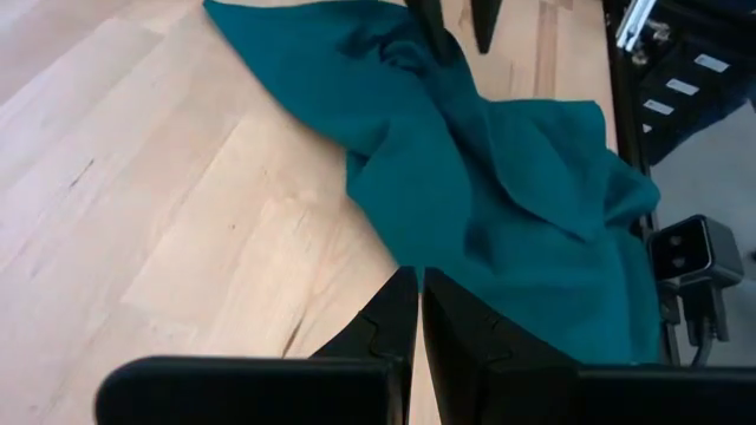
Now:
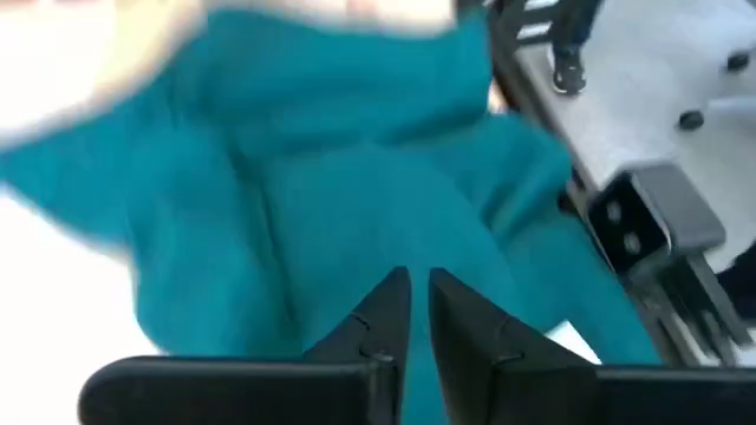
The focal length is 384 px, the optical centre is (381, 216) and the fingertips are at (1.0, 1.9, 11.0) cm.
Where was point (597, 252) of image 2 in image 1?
[649, 262]
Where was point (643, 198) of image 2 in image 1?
[704, 236]
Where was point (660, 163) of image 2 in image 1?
[723, 224]
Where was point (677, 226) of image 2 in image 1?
[718, 259]
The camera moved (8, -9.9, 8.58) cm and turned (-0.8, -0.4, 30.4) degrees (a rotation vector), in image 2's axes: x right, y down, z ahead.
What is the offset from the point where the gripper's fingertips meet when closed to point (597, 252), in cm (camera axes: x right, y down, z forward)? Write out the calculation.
Same point in image 1: (649, 262)
Lens distortion: small
Without the rotation = (649, 262) rotated by (0.8, 0.4, -30.4) degrees = (638, 114)
Shift in y = 114 - 252 = -138 px
Pixels from centre = 114 - 216 = -102 px
Depth = (focal length * move down - pixels from centre * move ahead) / shift = (384 * (-9.9) - (-102) * 8.58) / (-138) = (-3801.6 - (-875.16)) / (-138) = -2926.44 / (-138) = 21.2 cm
Right of the camera = (x - centre x) * depth / focal length = (597 - 381) * 21.2 / 384 = 11.9 cm
Down from the camera = (y - centre y) * depth / focal length = (252 - 216) * 21.2 / 384 = 2.0 cm
From the fingertips = (right, down, depth) - fingertips = (11.9, 2.0, 21.2) - (1.0, 1.9, 11.0) = (10.9, 0.1, 10.2) cm
If I closed now, would that point be between the fingertips? no
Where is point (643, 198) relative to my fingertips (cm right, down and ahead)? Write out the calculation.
Same point in image 1: (704, 236)
Lens distortion: small
Without the rotation = (704, 236) rotated by (0.8, 0.4, -30.4) degrees = (673, 63)
Shift in y = 63 - 198 = -135 px
Pixels from centre = 63 - 216 = -153 px
Depth = (focal length * move down - pixels from centre * move ahead) / shift = (384 * (-9.9) - (-153) * 8.58) / (-135) = (-3801.6 - (-1312.74)) / (-135) = -2488.86 / (-135) = 18.4 cm
Right of the camera ≈ 12.7 cm
Down from the camera ≈ -0.9 cm
From the fingertips = (right, down, depth) - fingertips = (12.7, -0.9, 18.4) - (1.0, 1.9, 11.0) = (11.7, -2.8, 7.4) cm
If I closed now, would that point be between the fingertips? no
